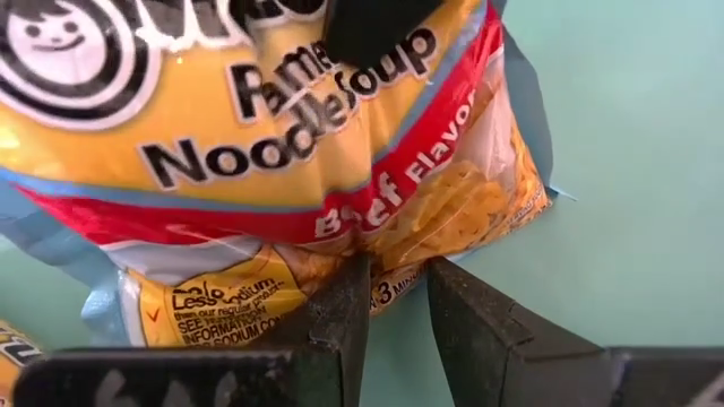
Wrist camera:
[request] Please say whether the beef packet at (283, 170) lies to the right of the robot's hand. Return JSON.
[reply] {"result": false}
[request] Teleop check: in the wrist view, should I jog up or down to line up with the beef packet at (283, 170), and how far in centimeters? Return JSON. Positive means down.
[reply] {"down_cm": -3.7}
